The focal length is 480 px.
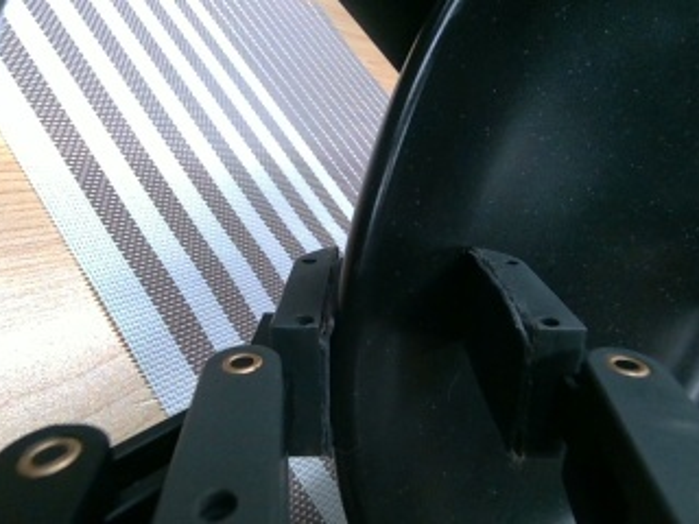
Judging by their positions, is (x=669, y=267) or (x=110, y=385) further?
(x=669, y=267)

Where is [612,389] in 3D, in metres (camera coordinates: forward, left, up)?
(0.062, -0.035, -0.017)

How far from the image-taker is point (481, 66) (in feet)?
0.30

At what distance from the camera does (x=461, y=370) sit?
0.335 ft

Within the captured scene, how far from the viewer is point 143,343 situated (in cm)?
15.0

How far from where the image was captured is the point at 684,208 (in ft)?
0.51

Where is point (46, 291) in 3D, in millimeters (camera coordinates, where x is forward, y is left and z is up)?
(143, 90, -9)

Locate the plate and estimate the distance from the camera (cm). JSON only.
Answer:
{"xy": [603, 164], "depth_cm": 12.6}

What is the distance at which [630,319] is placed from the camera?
0.16m

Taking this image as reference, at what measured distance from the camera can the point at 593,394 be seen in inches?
2.52

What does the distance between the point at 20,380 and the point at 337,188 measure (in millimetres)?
183

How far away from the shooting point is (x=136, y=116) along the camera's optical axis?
0.684 feet

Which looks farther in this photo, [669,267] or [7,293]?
[669,267]

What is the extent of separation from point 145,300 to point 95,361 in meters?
0.03

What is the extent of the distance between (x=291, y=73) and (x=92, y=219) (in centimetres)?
20.1

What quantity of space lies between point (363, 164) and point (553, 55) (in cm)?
21.5

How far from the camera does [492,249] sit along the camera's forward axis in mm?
108

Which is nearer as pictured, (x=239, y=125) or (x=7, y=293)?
(x=7, y=293)
